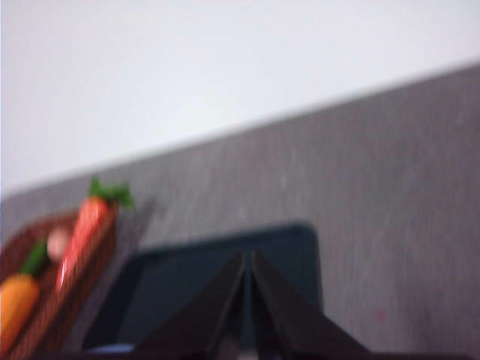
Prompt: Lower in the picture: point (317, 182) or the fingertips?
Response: the fingertips

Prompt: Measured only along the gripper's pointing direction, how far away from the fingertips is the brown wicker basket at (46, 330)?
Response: around 6.6 in

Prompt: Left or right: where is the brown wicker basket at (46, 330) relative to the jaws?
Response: left

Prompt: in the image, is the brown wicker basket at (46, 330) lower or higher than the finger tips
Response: lower

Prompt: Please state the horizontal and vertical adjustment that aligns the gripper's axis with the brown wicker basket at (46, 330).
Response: left by 8.2 in, then down by 8.0 in

